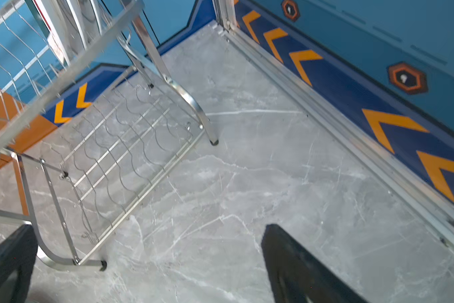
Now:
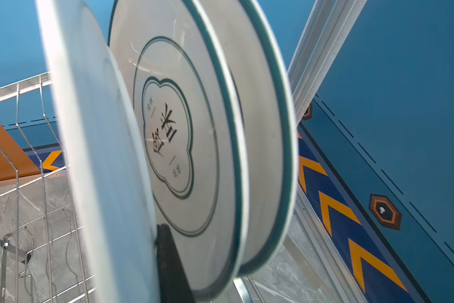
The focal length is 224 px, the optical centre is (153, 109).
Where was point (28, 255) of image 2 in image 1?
[66, 173]
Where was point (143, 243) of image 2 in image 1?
moved
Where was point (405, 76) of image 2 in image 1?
out of view
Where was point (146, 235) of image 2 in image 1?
moved
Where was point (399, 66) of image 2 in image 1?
out of view
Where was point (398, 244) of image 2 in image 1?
[305, 26]
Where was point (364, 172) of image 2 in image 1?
out of view
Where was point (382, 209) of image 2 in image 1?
[289, 9]
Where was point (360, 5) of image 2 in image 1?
out of view
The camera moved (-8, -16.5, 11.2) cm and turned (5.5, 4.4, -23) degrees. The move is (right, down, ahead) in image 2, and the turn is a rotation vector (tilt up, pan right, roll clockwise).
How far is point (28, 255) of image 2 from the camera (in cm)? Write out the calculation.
Match in image 1: (66, 173)
Lens distortion: small, but non-square pixels can throw off triangulation
Depth ~ 43.2 cm
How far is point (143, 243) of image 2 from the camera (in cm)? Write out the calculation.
Match in image 1: it moved, so can't triangulate
Depth ~ 7.8 cm
